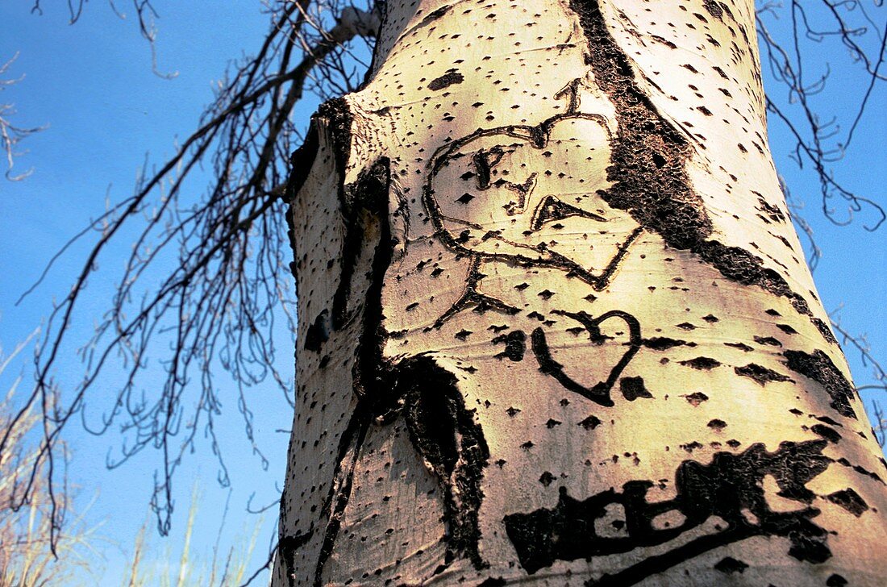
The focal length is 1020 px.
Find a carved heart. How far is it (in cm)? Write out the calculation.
Pixel: (594, 339)
Edges: (542, 372), (639, 335)
Size in the image = √((639 − 542)² + (372 − 335)²) = 104 px
Real size ≈ 7.5 cm
Depth = focal length × real size ÷ size in the image = 1020 × 7.5 ÷ 104 = 73.6 cm
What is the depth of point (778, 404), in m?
0.703
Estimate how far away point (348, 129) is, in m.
0.972
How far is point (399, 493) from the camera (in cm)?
73.8
